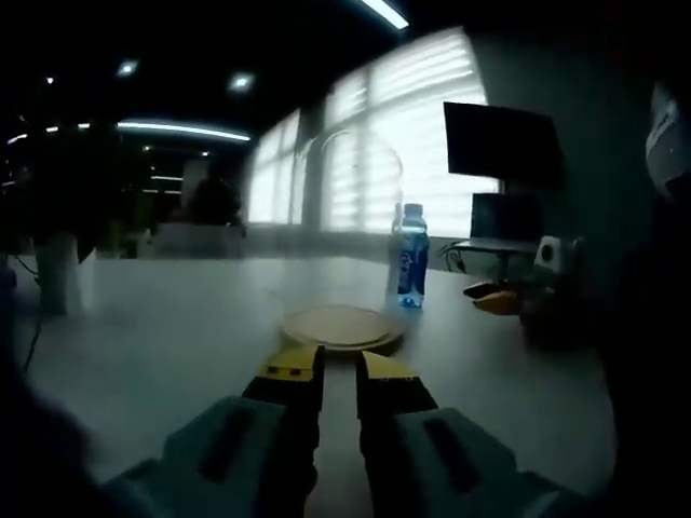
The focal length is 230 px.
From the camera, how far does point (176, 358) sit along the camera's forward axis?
0.175 metres

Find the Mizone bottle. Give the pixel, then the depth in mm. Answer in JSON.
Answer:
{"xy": [410, 257], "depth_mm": 447}

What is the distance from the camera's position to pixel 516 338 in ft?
0.871

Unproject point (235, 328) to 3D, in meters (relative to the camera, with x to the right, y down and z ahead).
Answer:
(-0.167, 0.114, 0.287)

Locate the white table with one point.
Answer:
(162, 335)

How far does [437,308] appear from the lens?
17.58 inches

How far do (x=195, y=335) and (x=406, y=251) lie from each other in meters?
0.398

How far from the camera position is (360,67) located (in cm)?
201.8

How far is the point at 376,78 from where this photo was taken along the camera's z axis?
6.074 ft

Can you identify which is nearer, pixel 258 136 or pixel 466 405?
pixel 466 405

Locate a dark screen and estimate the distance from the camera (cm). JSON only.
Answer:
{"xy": [501, 142], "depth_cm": 78.6}

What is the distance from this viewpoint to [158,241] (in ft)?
2.491

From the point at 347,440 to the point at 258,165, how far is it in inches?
171.63

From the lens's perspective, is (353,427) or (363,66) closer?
(353,427)

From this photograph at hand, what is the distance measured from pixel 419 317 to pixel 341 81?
9.372ft

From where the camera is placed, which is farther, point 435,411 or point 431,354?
point 431,354

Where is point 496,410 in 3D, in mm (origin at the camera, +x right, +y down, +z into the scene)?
(126, 139, 130)

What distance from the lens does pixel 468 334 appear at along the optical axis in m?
0.307

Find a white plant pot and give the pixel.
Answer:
(56, 278)

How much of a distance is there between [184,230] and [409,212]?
0.974 m

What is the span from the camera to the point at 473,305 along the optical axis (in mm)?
455

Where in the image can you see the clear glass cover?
[348,232]
